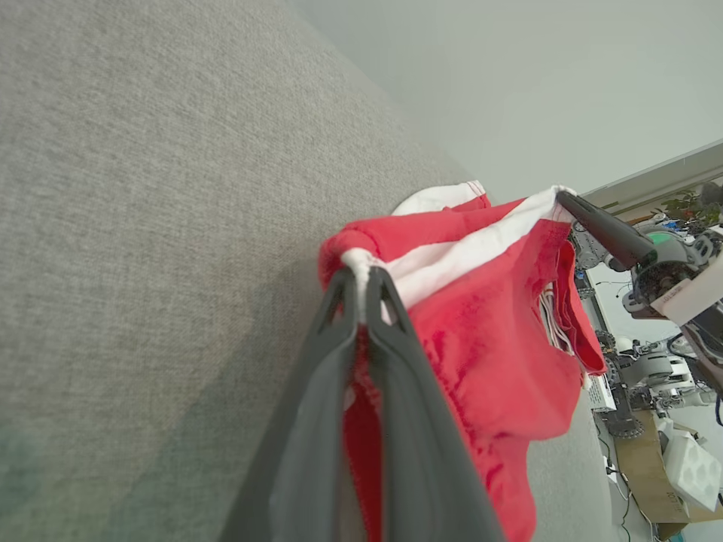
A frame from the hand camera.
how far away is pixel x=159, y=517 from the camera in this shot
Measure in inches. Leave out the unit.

3.4

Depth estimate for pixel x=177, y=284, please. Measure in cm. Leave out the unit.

10.7

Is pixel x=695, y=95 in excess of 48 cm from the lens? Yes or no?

yes

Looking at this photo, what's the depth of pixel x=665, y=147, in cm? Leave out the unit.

91.6

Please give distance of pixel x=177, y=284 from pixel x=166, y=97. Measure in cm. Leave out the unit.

7.0

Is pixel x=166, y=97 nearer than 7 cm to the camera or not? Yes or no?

no

